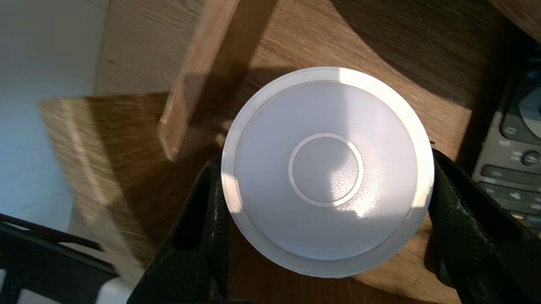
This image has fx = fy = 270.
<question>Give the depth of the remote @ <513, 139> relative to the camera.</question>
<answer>around 0.152 metres</answer>
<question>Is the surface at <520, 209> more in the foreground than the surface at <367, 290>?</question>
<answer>yes</answer>
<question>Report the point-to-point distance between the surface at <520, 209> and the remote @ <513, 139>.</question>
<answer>around 0.044 metres</answer>
